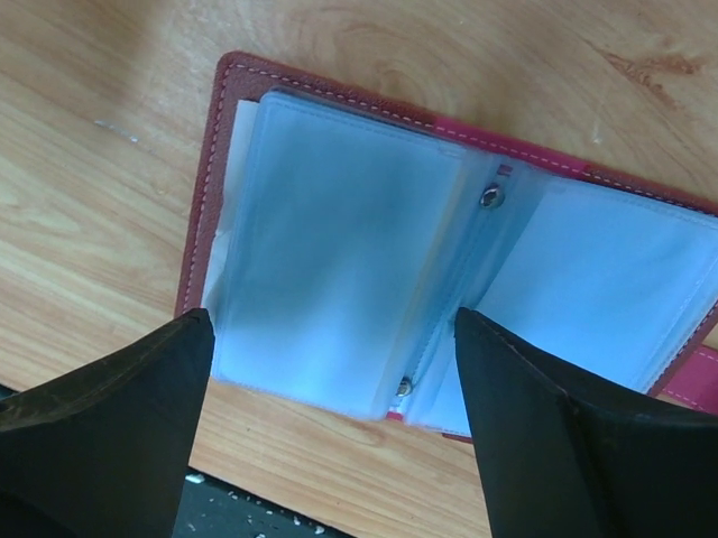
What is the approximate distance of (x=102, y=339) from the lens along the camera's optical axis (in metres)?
0.166

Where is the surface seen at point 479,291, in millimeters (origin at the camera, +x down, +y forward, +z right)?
(7, 144, 35)

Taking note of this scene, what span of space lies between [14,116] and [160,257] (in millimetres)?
57

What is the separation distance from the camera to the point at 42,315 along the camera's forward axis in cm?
16.2

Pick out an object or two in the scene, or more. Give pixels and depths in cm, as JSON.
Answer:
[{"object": "card holder", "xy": [344, 248], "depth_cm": 13.9}]

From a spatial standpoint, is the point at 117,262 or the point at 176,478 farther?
the point at 117,262

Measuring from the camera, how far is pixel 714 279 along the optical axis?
5.54 inches

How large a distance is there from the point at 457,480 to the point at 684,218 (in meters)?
0.124

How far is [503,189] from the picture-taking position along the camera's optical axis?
13.1cm

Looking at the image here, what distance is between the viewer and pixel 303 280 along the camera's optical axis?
5.66 inches

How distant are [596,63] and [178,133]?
11.1 cm

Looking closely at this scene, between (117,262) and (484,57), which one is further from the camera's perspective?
(117,262)

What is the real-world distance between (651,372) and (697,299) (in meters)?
0.027

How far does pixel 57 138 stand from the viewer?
5.27 inches

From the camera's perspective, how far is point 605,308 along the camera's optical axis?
5.71 inches

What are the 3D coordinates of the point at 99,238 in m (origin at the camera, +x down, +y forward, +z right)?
(-0.010, 0.148, -0.083)

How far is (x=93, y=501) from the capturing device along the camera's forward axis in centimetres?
7.6
